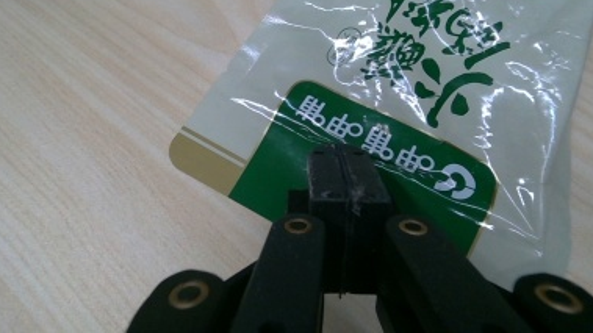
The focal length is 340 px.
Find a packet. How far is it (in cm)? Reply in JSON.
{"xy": [410, 57], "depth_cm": 13.3}
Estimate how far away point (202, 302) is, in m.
0.054
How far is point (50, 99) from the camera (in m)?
0.125
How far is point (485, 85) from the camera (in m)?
0.128
